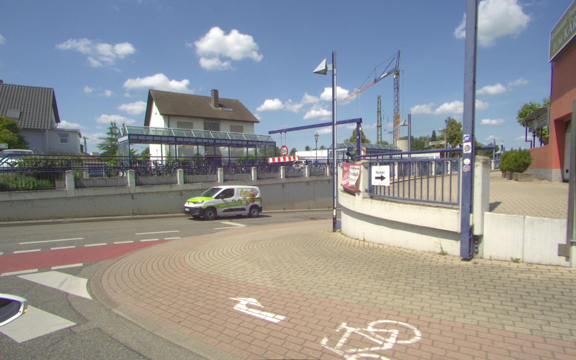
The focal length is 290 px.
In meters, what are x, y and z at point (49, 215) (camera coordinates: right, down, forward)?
(-10.71, 1.28, 13.20)

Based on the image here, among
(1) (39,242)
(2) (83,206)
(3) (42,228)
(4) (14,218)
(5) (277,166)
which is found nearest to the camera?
(1) (39,242)

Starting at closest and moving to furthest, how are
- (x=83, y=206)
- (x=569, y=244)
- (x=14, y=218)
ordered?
(x=569, y=244) → (x=14, y=218) → (x=83, y=206)

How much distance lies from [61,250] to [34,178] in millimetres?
8223

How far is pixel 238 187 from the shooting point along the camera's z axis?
1663 centimetres

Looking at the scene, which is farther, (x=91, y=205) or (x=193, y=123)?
(x=193, y=123)

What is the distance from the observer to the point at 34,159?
13.1 meters

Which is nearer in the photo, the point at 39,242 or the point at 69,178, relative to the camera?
the point at 39,242

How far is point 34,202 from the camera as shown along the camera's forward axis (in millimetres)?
12883

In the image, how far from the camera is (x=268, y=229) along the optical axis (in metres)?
11.2

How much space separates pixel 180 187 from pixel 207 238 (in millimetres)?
8990

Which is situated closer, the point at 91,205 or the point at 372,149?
the point at 91,205

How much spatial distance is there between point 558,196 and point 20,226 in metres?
17.7

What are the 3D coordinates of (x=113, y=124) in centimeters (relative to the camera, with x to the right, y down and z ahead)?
(-3081, -1038, 5183)

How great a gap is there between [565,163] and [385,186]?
28.1 feet

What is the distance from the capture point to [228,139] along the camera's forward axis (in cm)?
2168

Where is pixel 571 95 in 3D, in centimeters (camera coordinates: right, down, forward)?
(858, -261, 893)

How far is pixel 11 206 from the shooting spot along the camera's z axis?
40.7 ft

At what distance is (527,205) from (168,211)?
15.7m

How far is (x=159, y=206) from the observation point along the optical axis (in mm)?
16284

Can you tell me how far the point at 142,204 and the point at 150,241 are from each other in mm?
7796

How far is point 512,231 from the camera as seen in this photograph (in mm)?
4247

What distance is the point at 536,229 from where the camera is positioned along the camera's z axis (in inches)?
159
